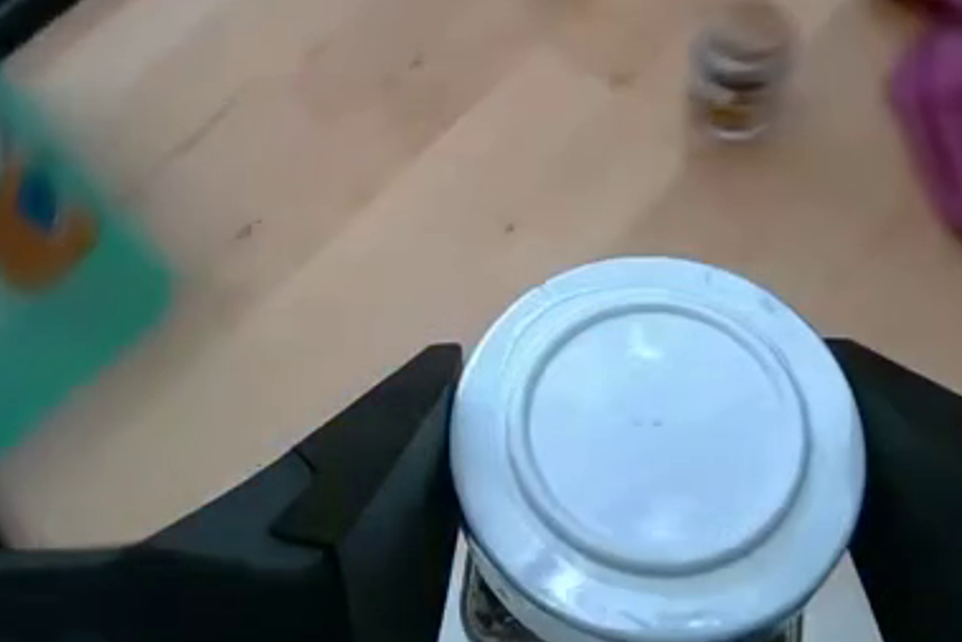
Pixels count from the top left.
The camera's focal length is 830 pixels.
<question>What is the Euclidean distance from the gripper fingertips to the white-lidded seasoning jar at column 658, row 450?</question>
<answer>25 mm.</answer>
